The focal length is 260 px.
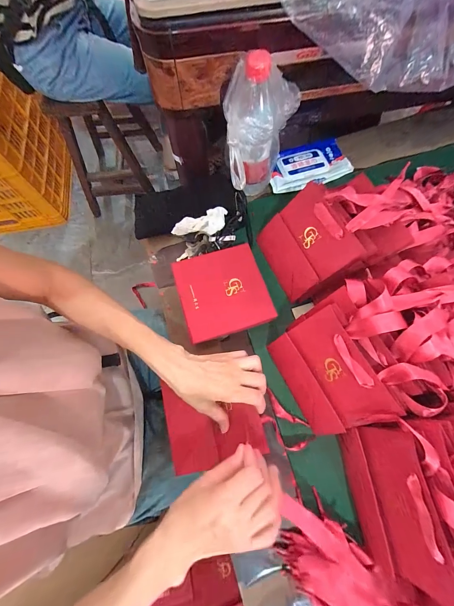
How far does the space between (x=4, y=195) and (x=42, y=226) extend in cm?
16.4

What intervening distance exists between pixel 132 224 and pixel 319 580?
1.093 m

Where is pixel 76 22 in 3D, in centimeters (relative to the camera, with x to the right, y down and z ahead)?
(-35.7, -66.2, 59.0)

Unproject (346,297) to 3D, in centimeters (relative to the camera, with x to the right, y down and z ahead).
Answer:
(14.7, -0.7, 32.8)

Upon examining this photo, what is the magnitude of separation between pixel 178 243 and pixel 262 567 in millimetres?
493

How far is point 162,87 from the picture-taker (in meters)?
0.368

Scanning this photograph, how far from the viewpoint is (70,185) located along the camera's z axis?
1.071m

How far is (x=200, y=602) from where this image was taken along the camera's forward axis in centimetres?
56.8

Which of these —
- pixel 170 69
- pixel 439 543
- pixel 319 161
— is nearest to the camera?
pixel 439 543

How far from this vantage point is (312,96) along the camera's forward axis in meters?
0.414

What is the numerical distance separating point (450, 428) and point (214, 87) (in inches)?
19.74

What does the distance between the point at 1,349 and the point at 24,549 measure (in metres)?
0.187

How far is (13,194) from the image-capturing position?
90.3 cm

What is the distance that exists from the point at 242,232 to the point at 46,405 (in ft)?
1.236

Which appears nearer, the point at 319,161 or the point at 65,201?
the point at 319,161

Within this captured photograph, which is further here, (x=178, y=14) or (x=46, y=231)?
(x=46, y=231)

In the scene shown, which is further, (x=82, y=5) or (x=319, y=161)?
(x=82, y=5)

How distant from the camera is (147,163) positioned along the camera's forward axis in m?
1.177

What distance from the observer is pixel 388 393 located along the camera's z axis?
299 mm

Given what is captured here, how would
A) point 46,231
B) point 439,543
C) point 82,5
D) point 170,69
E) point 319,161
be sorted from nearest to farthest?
point 439,543, point 170,69, point 319,161, point 82,5, point 46,231

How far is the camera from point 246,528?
0.906 feet

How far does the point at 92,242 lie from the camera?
1.053m

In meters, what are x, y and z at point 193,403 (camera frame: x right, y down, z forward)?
(-0.044, 0.130, 0.348)
